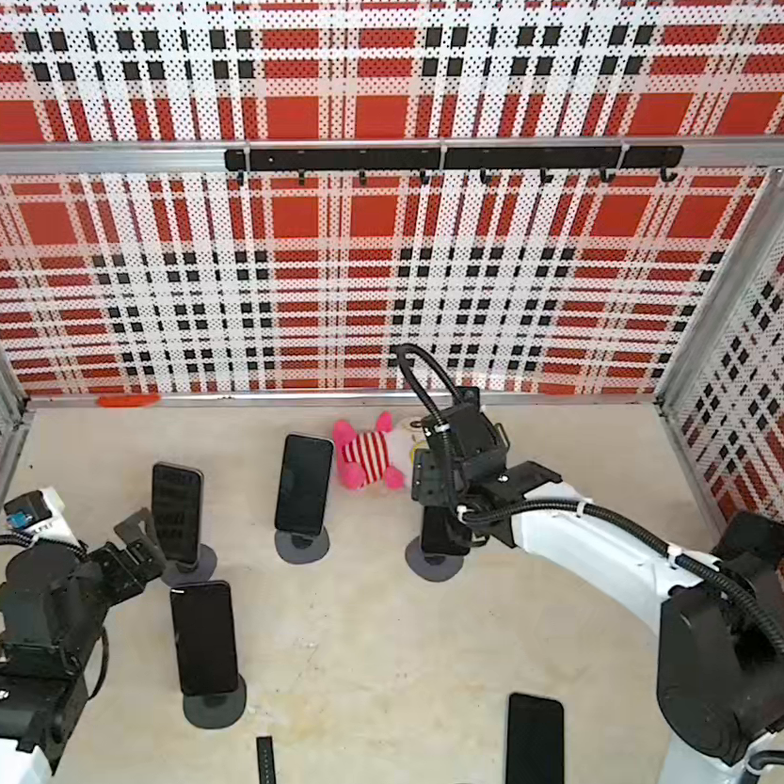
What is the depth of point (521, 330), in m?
1.195
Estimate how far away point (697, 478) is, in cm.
117.9
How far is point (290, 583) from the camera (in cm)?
100.4
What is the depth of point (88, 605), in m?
0.650
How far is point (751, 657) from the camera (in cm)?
51.1
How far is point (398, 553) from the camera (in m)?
1.029
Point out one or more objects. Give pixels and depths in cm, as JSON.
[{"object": "grey phone stand", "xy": [293, 547], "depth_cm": 103.8}, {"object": "black phone", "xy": [178, 490], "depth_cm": 92.4}, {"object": "black phone", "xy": [306, 468], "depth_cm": 94.6}, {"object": "grey phone stand", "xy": [202, 709], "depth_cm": 88.3}, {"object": "grey phone stand", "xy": [203, 571], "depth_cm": 101.3}, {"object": "grey phone stand", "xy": [435, 567], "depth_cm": 101.8}]
